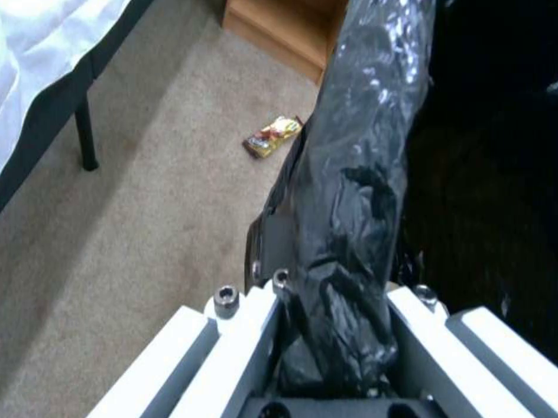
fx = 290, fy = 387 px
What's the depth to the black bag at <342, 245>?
about 71 millimetres
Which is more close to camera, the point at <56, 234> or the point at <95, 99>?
the point at <56, 234>
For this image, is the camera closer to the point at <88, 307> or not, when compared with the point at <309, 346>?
nope
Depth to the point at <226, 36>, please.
about 1007 millimetres
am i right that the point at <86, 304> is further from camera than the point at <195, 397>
yep
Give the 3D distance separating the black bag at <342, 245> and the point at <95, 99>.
about 806 millimetres
